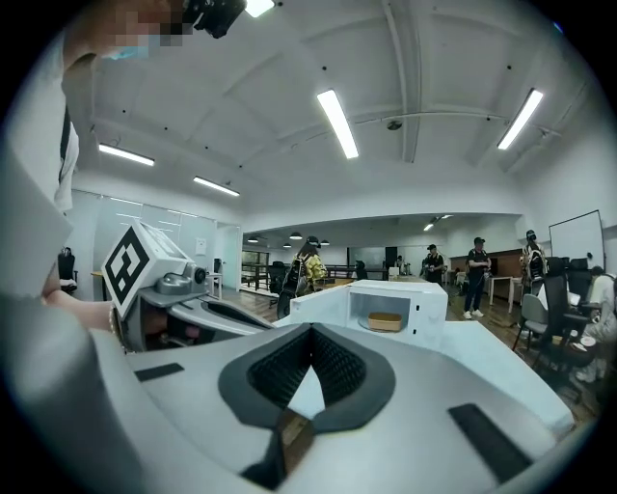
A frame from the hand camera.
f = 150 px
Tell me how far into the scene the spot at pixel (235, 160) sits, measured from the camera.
roughly 3.22 m
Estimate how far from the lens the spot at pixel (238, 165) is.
roughly 3.42 m
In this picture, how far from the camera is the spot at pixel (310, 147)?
roughly 2.87 m
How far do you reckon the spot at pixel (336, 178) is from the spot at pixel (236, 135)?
roughly 2.51 m
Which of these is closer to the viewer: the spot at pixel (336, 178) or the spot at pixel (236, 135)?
the spot at pixel (236, 135)
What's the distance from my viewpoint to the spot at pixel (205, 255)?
roughly 3.77 m
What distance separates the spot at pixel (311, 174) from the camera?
roughly 3.71 m
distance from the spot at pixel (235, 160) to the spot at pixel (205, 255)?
roughly 2.81 m
